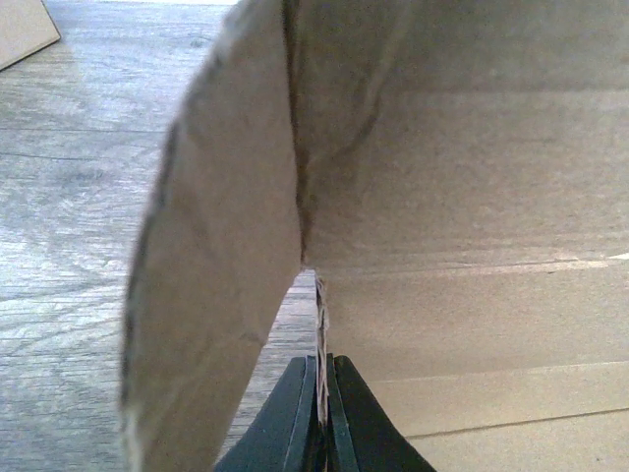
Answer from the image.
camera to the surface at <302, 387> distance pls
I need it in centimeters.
7.4 cm

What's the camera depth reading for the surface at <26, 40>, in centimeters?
34.8 cm

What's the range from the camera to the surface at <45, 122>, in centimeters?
30.2 cm

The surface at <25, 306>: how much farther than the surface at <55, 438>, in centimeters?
3.7 cm

